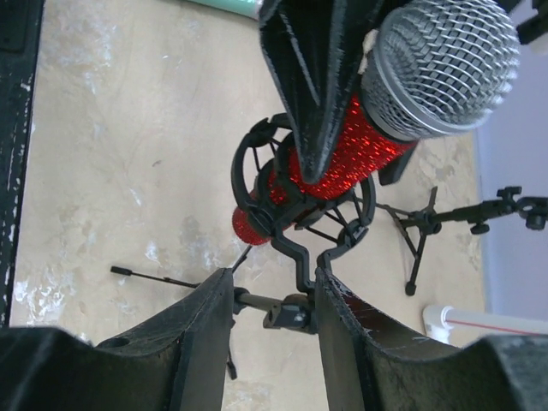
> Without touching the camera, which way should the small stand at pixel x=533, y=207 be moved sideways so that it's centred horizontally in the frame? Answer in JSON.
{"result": "left"}
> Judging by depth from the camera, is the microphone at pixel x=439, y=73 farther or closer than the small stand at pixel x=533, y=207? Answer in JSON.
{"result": "closer"}
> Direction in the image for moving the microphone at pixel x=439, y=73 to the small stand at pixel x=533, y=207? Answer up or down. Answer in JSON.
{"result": "down"}
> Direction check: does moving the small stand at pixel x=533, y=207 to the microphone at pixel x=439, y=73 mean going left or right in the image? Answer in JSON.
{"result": "left"}
